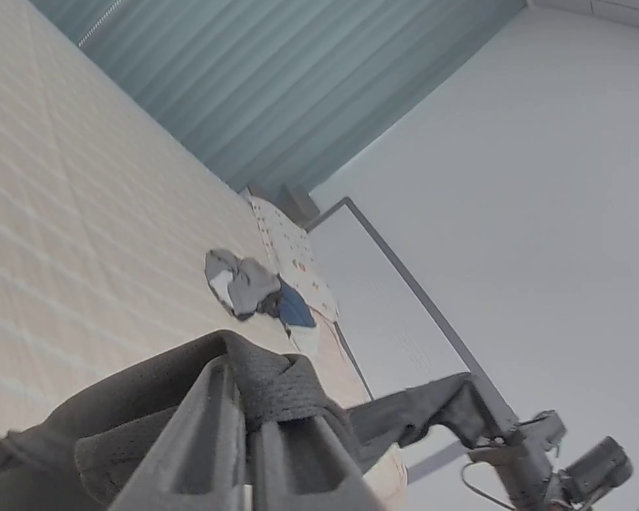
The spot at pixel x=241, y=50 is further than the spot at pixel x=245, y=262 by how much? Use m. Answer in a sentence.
The extra depth of the spot at pixel x=241, y=50 over the spot at pixel x=245, y=262 is 0.56 m.
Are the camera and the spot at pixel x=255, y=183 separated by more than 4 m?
no
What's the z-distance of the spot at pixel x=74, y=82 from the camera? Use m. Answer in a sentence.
The camera sees the spot at pixel x=74, y=82 at a depth of 0.82 m.
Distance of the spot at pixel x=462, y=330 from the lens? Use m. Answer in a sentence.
The camera's distance to the spot at pixel x=462, y=330 comes out to 1.39 m.
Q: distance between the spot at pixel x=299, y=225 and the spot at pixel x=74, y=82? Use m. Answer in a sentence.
The actual distance between the spot at pixel x=299, y=225 and the spot at pixel x=74, y=82 is close to 1.55 m.
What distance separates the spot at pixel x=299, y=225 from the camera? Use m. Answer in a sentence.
The spot at pixel x=299, y=225 appears at a camera distance of 2.17 m.
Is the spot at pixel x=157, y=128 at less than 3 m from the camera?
yes
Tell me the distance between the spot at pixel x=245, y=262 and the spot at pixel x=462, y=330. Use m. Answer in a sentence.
Measured point to point, the spot at pixel x=245, y=262 and the spot at pixel x=462, y=330 are 0.94 m apart.
